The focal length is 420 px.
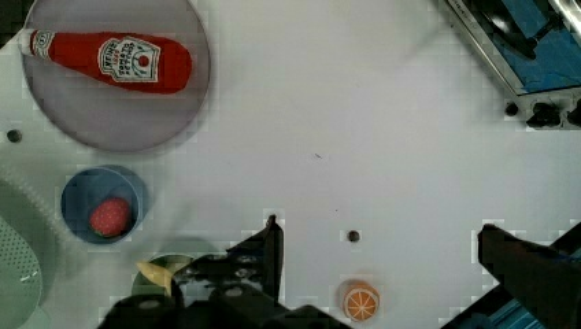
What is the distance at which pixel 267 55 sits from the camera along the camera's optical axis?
1.862 ft

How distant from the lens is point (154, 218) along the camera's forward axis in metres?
0.566

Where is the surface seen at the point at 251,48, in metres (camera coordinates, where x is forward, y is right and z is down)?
(0.566, -0.061, -0.149)

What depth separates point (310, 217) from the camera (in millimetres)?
577

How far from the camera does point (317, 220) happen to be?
1.892 ft

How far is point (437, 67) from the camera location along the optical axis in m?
0.575

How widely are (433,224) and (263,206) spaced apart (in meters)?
0.231

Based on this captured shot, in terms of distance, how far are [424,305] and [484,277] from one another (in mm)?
88

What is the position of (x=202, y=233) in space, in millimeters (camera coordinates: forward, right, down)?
(570, -128, 99)

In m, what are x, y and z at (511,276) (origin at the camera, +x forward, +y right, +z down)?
(0.149, 0.075, 0.041)

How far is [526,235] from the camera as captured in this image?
0.566m

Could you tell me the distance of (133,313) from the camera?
3.65 inches

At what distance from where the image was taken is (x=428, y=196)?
1.886 feet

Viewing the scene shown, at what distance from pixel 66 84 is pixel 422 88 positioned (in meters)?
0.469

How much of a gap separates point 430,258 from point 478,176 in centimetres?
12.9

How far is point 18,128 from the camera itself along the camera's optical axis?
1.838ft

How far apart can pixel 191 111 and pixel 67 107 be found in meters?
0.157

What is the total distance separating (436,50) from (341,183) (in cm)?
22.1
